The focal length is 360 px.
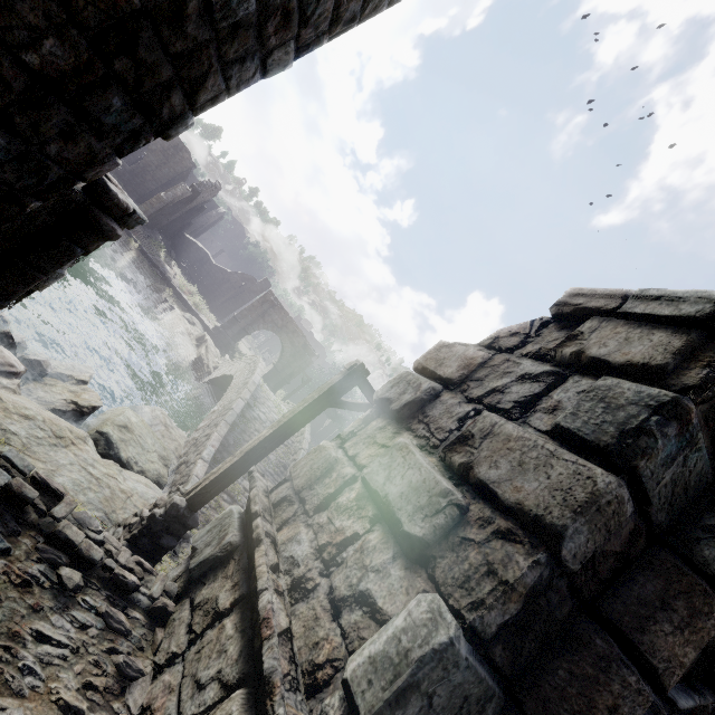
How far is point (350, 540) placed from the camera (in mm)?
2748

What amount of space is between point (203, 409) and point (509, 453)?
2038 cm

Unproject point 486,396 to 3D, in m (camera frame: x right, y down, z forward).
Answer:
(1.16, 0.35, 3.21)

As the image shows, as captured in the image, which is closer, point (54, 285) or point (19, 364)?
point (19, 364)

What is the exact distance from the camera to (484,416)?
9.58 feet

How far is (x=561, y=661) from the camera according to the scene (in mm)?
1992

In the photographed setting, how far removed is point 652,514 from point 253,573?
2898mm

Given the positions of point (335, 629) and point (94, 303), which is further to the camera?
point (94, 303)

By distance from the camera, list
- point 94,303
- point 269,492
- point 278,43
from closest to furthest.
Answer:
point 278,43, point 269,492, point 94,303

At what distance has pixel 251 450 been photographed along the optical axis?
574 centimetres

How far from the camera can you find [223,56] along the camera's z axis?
267 cm

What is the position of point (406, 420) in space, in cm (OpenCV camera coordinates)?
(49, 64, 360)

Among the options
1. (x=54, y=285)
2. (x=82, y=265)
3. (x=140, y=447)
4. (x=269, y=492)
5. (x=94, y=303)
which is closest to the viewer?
(x=269, y=492)

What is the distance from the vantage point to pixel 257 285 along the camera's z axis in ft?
134

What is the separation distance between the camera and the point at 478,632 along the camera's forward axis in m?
1.86

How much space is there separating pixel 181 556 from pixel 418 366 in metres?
7.65

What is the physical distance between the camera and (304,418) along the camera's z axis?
5934 mm

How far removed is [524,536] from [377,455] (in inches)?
61.8

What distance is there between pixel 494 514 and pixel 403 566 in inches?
26.5

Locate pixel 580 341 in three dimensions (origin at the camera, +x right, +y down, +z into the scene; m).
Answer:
(1.85, -0.13, 2.97)

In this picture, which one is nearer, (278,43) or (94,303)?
(278,43)

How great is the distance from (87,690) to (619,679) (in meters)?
3.28

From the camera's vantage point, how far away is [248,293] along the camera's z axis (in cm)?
4078
